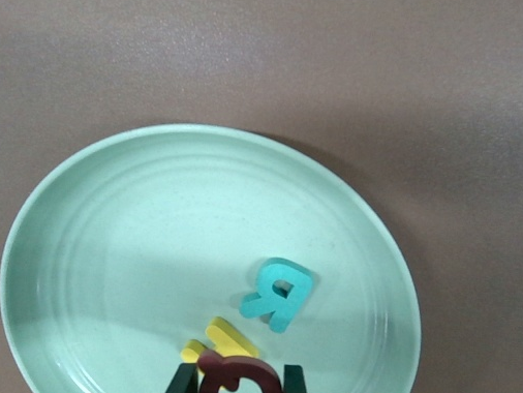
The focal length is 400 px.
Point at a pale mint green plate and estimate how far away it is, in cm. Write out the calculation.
Pixel: (143, 240)
Opposite edges: (1, 275), (410, 279)
Size in the image = √((410 − 1)² + (279 − 275)²) = 409 px
True size ≈ 18.5 cm
Distance = focal length × true size ÷ size in the image = 400 × 18.5 ÷ 409 = 18.1 cm
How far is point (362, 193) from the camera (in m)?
0.183
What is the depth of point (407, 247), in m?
0.190
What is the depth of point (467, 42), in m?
0.158
